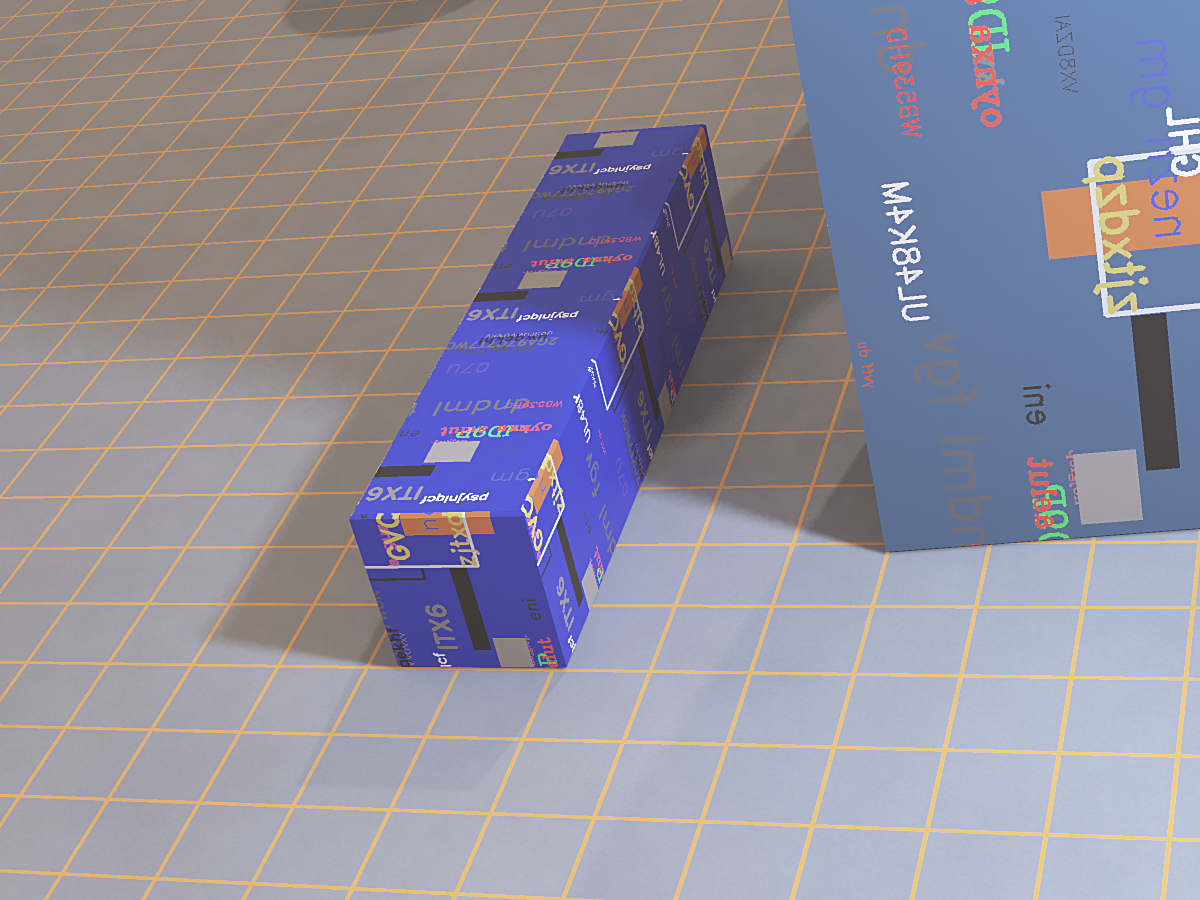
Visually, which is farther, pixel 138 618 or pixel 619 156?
pixel 619 156

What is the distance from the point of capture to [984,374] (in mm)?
465

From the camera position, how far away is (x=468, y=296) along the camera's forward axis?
0.634 metres

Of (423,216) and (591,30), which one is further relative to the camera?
(591,30)

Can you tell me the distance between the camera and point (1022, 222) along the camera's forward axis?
443mm

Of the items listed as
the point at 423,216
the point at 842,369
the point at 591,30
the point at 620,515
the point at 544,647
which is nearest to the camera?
the point at 544,647

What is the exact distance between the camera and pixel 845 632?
476 millimetres

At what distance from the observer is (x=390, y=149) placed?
0.727 meters

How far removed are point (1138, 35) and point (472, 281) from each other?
0.262 m

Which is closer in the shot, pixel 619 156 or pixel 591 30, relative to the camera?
pixel 619 156

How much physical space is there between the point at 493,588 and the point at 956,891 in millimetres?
121

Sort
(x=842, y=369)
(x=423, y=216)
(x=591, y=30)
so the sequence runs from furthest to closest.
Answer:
(x=591, y=30) → (x=423, y=216) → (x=842, y=369)

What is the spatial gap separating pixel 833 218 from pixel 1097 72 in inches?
2.31

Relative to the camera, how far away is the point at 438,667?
496 mm

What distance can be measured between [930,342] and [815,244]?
15.8 cm

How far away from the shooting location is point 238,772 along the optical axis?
48.0cm

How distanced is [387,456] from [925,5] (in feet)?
0.502

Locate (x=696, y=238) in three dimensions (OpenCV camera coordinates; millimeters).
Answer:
(25, -55, 585)

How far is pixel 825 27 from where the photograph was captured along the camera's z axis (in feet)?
1.399

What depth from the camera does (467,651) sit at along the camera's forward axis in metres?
0.490

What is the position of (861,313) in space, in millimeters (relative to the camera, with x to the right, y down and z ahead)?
(53, -28, 461)

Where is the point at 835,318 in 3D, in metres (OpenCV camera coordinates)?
(0.060, -0.034, 0.582)

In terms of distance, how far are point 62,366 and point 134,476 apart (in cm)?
7.5
